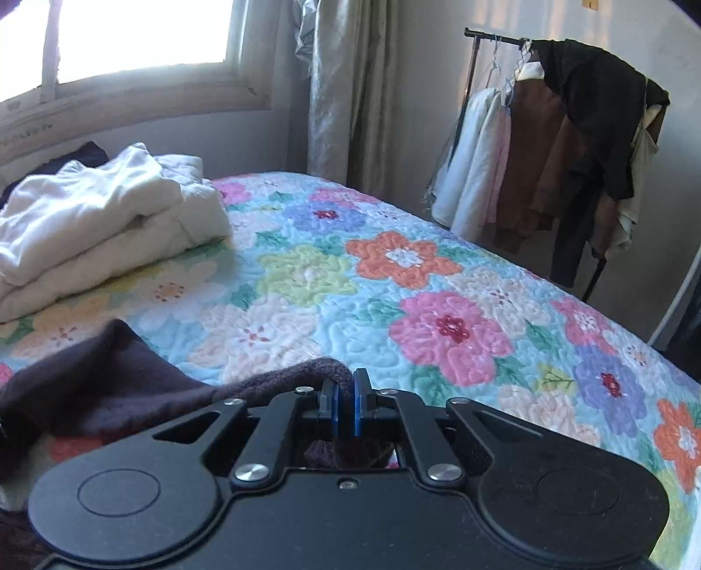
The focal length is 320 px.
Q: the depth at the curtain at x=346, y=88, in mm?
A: Depth: 889 millimetres.
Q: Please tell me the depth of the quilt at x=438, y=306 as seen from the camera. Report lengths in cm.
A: 40.6 centimetres from the camera.
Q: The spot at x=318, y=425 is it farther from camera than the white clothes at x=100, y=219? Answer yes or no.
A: No
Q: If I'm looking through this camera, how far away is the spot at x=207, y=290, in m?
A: The depth is 0.386 metres.
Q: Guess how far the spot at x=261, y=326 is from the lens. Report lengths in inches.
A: I'd estimate 13.7 inches.
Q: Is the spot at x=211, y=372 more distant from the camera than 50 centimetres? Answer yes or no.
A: No
